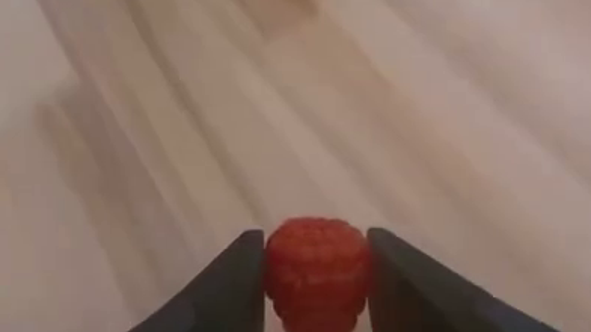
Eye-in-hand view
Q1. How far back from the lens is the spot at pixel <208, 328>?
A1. 6.3 cm

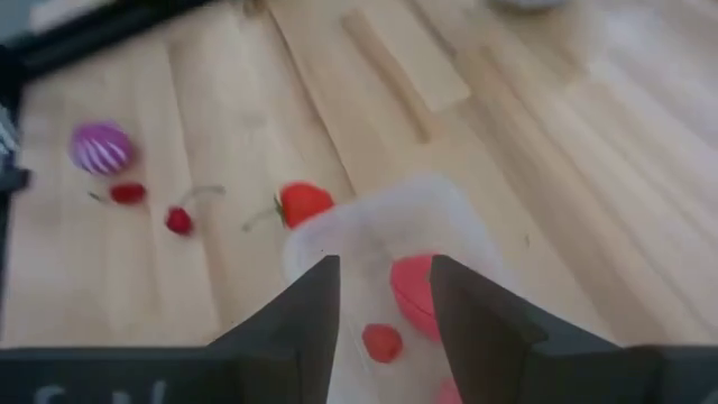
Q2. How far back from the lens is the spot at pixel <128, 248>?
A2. 32.9 cm

